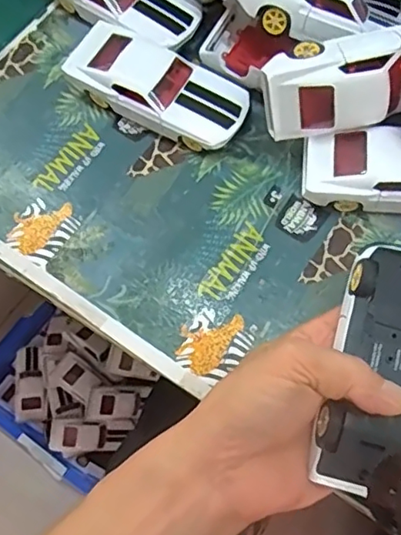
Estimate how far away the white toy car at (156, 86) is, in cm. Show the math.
Edges: (75, 47), (238, 131)
Actual size ≈ 12.7 cm
Size in the image = sqrt((238 - 75)^2 + (131 - 47)^2) = 183 px
Focal length ≈ 570 px
Distance from the camera = focal length * actual size / size in the image = 570 * 12.7 / 183 = 39.6 cm
